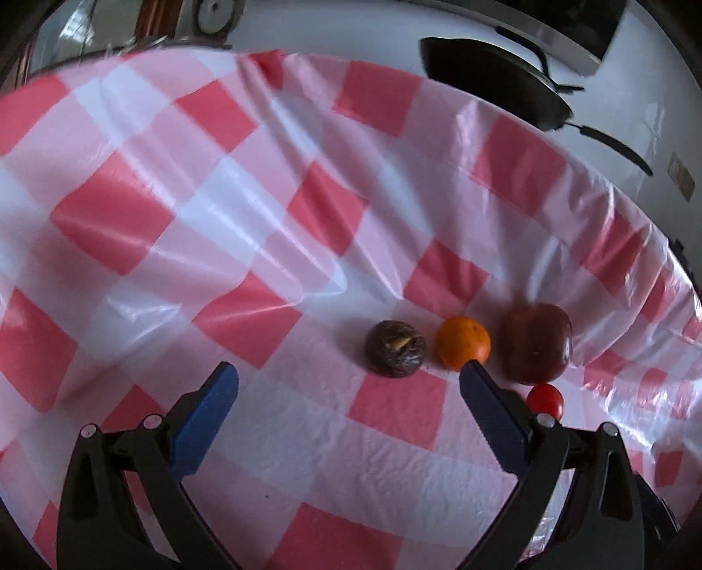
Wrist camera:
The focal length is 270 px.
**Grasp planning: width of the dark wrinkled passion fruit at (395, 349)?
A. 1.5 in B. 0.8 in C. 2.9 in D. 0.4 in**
A.

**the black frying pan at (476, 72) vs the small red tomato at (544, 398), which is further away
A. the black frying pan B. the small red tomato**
A.

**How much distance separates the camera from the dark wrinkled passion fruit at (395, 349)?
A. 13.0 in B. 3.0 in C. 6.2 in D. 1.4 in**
C.

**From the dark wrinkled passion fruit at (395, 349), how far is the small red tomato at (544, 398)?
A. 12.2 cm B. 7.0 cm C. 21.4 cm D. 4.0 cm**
A.

